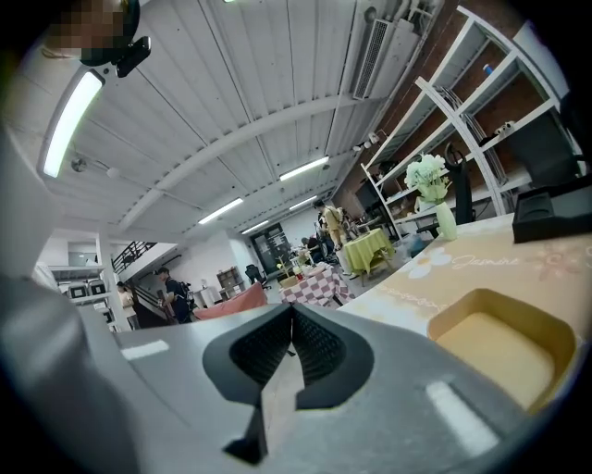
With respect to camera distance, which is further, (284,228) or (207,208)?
(284,228)

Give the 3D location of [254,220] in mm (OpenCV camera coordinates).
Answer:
(-1251, -454, 4583)

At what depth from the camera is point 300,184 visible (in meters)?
4.402

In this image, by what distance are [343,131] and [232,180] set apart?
278.7 cm

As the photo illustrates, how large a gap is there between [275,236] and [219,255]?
184.6 cm

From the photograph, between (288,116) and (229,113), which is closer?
(229,113)

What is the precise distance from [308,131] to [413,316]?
3091 mm

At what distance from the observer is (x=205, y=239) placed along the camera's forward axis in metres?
4.074

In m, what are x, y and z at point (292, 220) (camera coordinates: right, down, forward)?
(0.016, -0.452, 4.630)

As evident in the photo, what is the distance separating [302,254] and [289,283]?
36.4 cm

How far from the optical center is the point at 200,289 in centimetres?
396.9

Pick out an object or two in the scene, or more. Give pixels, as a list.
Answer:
- container [505, 352]

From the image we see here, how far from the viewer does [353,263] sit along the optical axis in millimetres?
1805

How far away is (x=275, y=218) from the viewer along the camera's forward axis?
455.7 centimetres

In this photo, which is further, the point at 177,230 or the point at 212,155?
the point at 177,230

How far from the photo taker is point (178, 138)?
1350 millimetres

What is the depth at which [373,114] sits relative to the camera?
2.299 metres

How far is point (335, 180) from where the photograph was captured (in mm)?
5139
